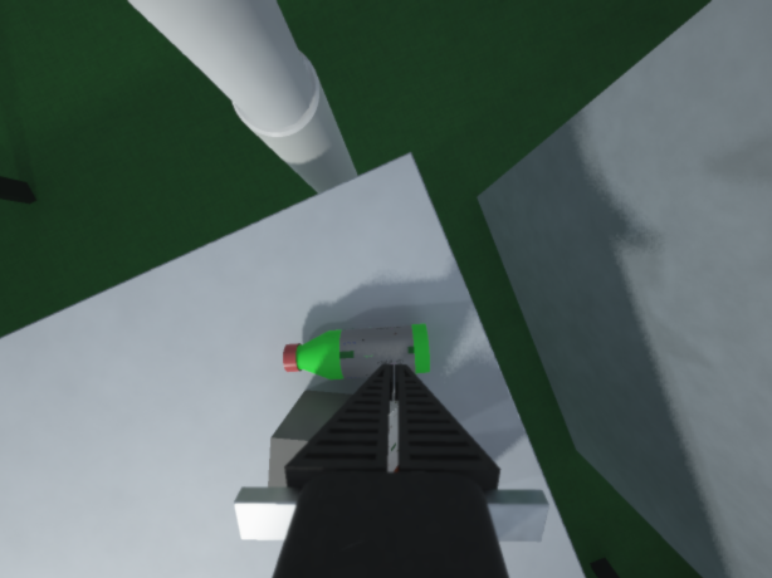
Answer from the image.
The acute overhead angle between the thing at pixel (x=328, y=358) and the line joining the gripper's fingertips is 5°.
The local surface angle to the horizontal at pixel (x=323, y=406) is 90°.
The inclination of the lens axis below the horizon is 85°.
